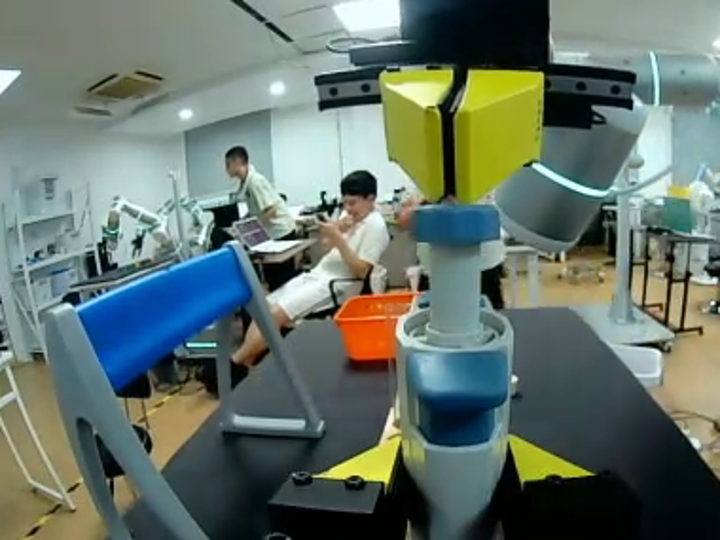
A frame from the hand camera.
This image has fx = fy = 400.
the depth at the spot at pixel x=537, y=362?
2.1 feet
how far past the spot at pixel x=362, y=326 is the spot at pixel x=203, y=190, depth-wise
18.3 feet
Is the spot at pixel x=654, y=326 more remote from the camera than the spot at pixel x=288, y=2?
no
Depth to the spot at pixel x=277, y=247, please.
9.3 feet
